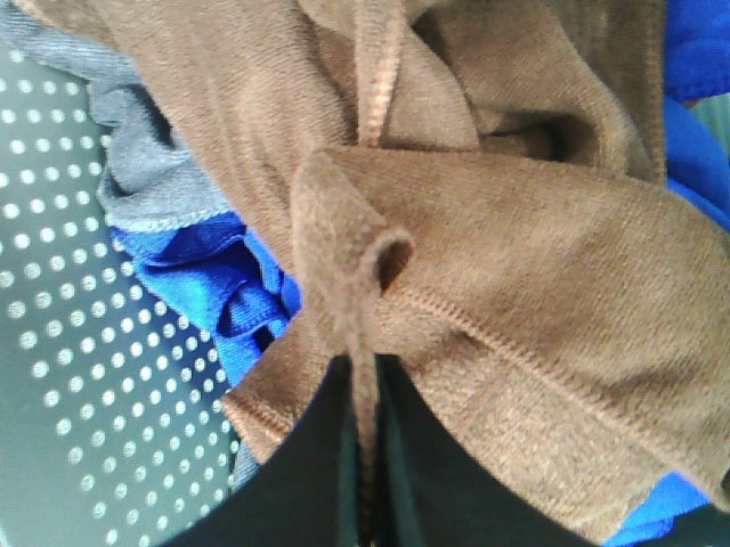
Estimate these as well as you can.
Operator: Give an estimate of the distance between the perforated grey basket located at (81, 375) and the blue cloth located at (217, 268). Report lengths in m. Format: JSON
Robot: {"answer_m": 0.067}
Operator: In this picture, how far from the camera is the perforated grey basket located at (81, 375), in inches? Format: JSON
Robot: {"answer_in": 8.0}
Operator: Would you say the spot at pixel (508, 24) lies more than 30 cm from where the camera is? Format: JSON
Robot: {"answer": false}
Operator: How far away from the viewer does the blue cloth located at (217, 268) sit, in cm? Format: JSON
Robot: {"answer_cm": 24.4}
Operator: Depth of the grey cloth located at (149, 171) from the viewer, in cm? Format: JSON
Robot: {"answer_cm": 21.5}
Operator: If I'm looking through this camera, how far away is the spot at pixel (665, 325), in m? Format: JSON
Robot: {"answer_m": 0.141}
